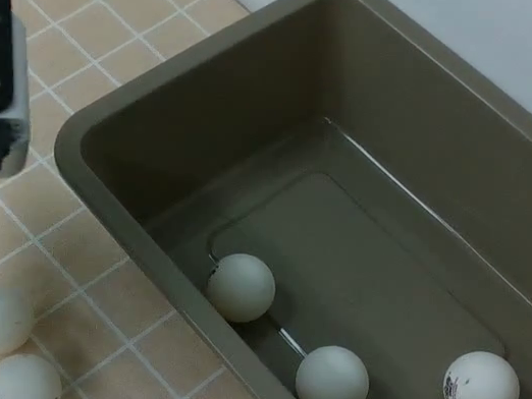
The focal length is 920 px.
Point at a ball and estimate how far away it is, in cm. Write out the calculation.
Position in the image: (332, 382)
Edges: (296, 383), (368, 383)
Span in pixels = 368 − 296 = 72 px
Physical span ≈ 3.9 cm
Distance = focal length × physical span / span in pixels = 920 × 3.9 / 72 = 49.8 cm
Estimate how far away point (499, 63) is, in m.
0.522
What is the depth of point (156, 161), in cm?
55.7
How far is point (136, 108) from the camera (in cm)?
52.0
